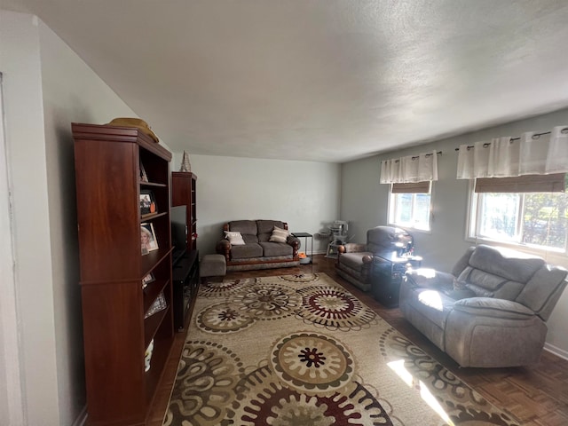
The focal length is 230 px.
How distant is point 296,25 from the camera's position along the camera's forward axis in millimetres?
1185

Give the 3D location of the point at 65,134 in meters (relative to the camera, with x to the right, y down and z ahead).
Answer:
(-1.30, -0.47, 1.39)

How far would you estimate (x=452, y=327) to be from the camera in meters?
2.04

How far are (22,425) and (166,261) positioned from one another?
3.83ft

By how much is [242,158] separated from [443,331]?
4.76 meters

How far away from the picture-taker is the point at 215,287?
3.76m

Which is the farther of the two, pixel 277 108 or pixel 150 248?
pixel 277 108

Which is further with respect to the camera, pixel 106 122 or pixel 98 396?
pixel 106 122

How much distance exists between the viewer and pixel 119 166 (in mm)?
1326

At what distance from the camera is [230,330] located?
254 cm

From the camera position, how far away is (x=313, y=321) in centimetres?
274

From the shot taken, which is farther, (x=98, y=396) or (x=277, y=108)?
(x=277, y=108)

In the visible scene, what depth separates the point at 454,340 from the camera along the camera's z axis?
6.59ft

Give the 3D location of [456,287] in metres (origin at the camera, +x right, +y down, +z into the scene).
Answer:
(1.95, 0.85, 2.63)

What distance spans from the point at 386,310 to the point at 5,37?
4015 millimetres

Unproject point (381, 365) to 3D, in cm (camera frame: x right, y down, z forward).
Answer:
(86, 135, 206)

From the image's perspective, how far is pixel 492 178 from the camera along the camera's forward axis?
9.28 ft

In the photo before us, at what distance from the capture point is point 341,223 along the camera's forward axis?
580cm

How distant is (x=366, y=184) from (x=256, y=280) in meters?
3.20

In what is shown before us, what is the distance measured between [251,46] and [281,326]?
261 cm

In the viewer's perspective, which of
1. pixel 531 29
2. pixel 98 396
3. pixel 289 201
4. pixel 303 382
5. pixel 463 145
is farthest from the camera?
pixel 289 201

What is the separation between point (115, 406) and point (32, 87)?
1.86 metres

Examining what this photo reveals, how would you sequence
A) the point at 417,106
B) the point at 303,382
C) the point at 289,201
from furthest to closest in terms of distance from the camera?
the point at 289,201 > the point at 417,106 > the point at 303,382
